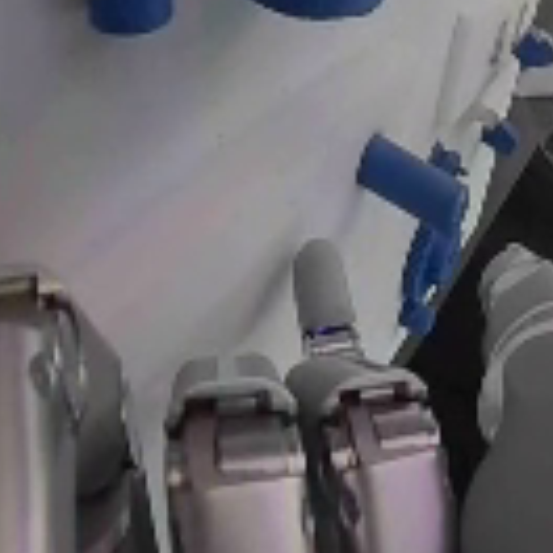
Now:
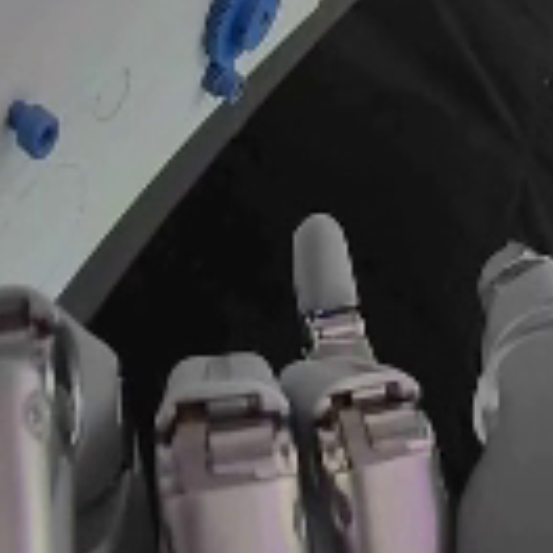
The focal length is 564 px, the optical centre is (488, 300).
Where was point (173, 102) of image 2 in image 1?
[381, 342]
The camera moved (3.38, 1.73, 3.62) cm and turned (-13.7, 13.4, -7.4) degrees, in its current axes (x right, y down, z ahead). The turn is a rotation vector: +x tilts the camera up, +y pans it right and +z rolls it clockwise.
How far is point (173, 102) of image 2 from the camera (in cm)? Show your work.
In image 1: (381, 342)
Lens distortion: too large to triangulate
Depth by eye ≈ 27.9 cm
